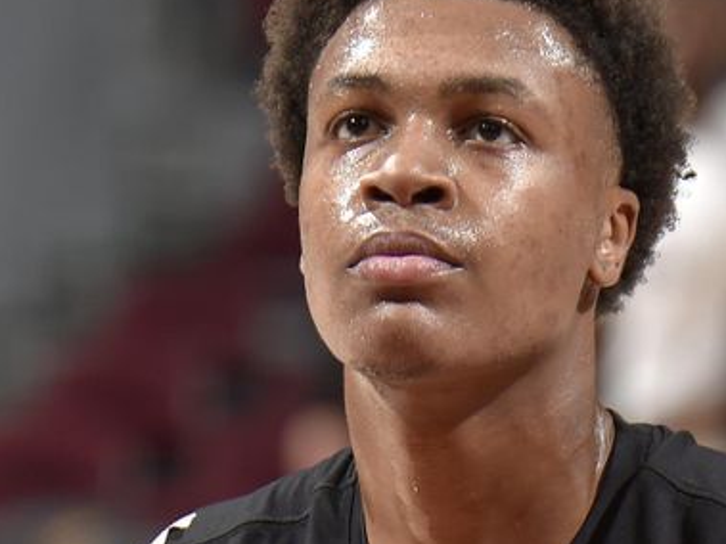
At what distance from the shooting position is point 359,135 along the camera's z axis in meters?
4.43

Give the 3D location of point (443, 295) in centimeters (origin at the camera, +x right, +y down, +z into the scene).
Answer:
(7, 2, 419)

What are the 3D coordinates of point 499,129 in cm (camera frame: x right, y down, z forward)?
(13, -13, 433)

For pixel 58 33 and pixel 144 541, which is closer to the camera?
pixel 144 541

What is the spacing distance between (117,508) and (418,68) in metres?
10.4

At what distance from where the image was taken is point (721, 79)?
32.1 ft

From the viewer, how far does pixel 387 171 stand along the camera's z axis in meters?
4.24

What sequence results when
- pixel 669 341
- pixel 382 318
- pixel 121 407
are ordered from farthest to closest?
1. pixel 121 407
2. pixel 669 341
3. pixel 382 318

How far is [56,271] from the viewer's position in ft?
61.5

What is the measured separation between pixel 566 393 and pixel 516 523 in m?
0.14

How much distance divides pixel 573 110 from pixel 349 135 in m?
0.22

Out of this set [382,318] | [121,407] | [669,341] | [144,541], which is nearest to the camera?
[382,318]

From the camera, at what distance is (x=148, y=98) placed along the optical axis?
19571 mm

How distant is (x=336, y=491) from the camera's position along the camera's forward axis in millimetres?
4856

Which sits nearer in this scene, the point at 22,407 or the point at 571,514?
the point at 571,514

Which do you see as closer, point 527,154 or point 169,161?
point 527,154

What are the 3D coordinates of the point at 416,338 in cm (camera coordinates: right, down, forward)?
(5, 6, 418)

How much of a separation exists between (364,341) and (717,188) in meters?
5.54

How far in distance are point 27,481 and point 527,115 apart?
1145cm

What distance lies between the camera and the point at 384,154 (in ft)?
14.2

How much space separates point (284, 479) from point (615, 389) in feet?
13.9

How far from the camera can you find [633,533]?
14.7 ft

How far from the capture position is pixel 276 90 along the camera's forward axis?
4.88 metres
